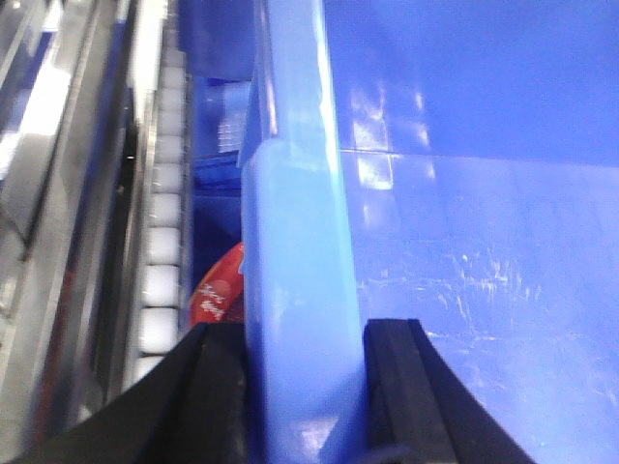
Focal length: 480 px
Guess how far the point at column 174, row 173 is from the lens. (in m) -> approx. 0.466 metres
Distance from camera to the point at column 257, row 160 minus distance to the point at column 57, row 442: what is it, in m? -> approx. 0.040 metres
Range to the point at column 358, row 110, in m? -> approx. 0.308 metres
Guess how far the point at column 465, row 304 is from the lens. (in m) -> approx. 0.295 metres
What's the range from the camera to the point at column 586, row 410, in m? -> approx. 0.291 metres
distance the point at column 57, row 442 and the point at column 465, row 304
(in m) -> approx. 0.268 metres
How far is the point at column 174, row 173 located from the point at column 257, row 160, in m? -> approx. 0.377 metres
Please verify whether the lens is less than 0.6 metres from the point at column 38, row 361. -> yes
